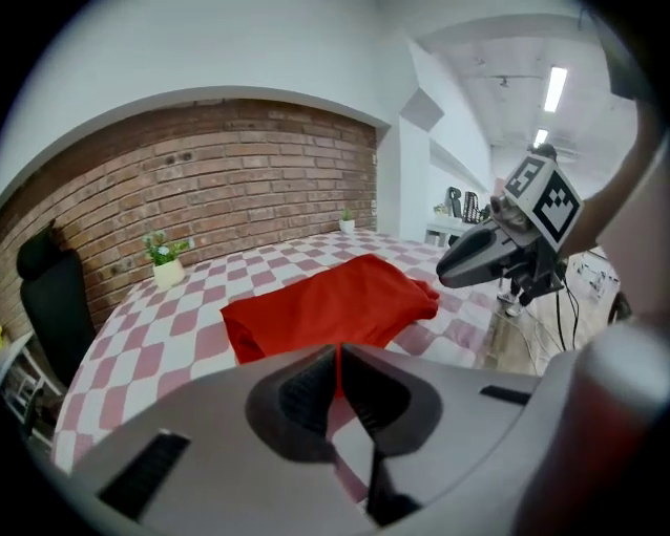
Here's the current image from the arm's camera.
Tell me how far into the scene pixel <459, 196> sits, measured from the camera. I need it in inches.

71.9 in

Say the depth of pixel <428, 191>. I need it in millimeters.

1077 mm

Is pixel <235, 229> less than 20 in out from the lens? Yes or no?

no

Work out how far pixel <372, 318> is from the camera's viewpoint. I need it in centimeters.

22.9 cm

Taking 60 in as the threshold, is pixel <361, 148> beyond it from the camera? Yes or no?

no

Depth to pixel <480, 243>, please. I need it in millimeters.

177 mm

